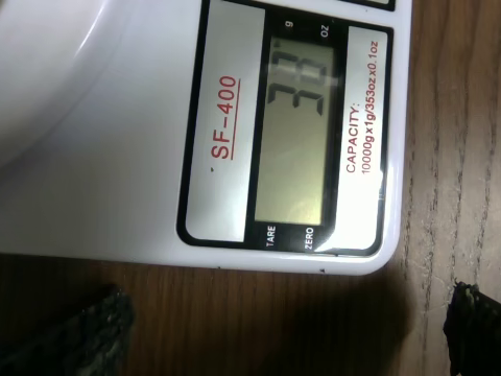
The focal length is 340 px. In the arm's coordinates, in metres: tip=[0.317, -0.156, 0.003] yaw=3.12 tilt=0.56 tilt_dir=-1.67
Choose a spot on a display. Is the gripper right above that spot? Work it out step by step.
Display: pixel (301, 72)
Spot straight below the gripper: (287, 297)
Offset right in the image: about 0.003 m
Offset up in the image: about 0.067 m
Image right, in the arm's axes = (cos(yaw), sin(yaw)) = (cos(3.12), sin(3.12)) = (-1.000, 0.022)
Image up, in the arm's axes = (-sin(yaw), cos(yaw)) = (-0.022, -1.000)
Move = offset right * image right + offset up * image up = 0.003 * (-1.000, 0.022) + 0.067 * (-0.022, -1.000) = (-0.004, -0.067) m
Target = tip + move = (0.317, -0.156) + (-0.004, -0.067) = (0.313, -0.223) m
Length of the move = sqrt((-0.004)^2 + (-0.067)^2) = 0.067 m
Lined up (within 0.02 m)? 0.067 >= 0.02, so no
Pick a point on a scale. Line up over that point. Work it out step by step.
Scale: pixel (187, 140)
Spot straight below the gripper: (287, 297)
Offset right in the image: about -0.028 m
Offset up in the image: about 0.045 m
Image right, in the arm's axes = (cos(yaw), sin(yaw)) = (cos(3.12), sin(3.12)) = (-1.000, 0.022)
Image up, in the arm's axes = (-sin(yaw), cos(yaw)) = (-0.022, -1.000)
Move = offset right * image right + offset up * image up = -0.028 * (-1.000, 0.022) + 0.045 * (-0.022, -1.000) = (0.027, -0.046) m
Target = tip + move = (0.317, -0.156) + (0.027, -0.046) = (0.344, -0.202) m
Length of the move = sqrt(0.027^2 + (-0.046)^2) = 0.053 m
Lined up already (within 0.02 m)? 0.053 >= 0.02, so no
